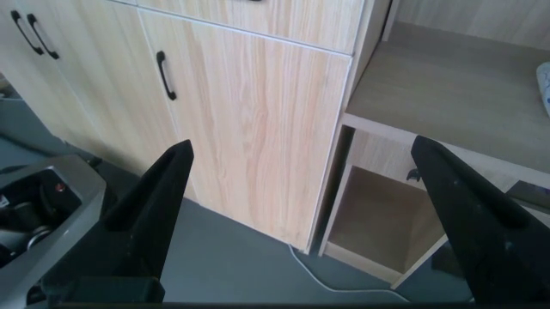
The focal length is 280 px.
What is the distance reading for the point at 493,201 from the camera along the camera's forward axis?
0.284 ft

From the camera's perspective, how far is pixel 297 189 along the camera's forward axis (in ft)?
2.452

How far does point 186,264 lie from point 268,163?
0.573 meters

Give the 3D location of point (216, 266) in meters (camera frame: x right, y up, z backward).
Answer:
(-0.202, -0.379, -1.032)

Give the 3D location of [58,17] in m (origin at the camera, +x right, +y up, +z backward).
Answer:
(-0.543, 0.370, -0.716)

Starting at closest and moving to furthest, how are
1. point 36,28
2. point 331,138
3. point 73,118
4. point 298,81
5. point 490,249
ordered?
point 490,249, point 298,81, point 331,138, point 36,28, point 73,118

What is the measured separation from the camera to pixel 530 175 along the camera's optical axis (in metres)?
0.440

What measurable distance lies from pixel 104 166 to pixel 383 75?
1.358 m

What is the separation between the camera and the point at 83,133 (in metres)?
1.206

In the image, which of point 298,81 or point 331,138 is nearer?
point 298,81

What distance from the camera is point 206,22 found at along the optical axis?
518mm

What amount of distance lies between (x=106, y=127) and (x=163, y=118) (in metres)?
0.389

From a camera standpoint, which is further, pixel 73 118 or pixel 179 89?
pixel 73 118

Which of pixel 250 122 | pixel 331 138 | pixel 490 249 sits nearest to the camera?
pixel 490 249

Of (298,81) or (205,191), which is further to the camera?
(205,191)

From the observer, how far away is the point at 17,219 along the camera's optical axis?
3.821 ft

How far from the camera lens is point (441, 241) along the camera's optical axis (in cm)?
67.5

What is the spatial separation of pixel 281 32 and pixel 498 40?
59.0 cm

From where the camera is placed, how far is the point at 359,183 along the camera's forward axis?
1067 mm

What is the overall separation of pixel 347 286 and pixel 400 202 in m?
0.349

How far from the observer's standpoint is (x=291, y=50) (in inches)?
18.78

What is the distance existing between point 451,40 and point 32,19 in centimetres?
110.9

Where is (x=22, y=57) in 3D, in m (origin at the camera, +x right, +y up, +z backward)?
(-0.852, 0.362, -0.966)
